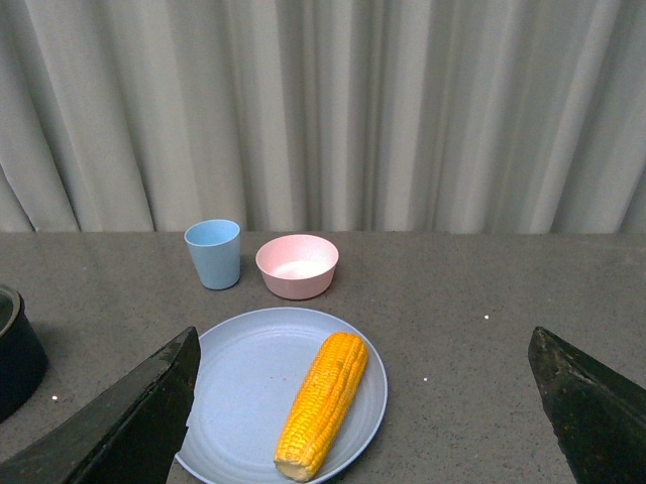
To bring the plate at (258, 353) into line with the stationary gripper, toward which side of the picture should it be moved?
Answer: Right.
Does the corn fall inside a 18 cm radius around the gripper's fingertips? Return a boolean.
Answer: False
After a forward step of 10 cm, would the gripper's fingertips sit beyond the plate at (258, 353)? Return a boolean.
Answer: False
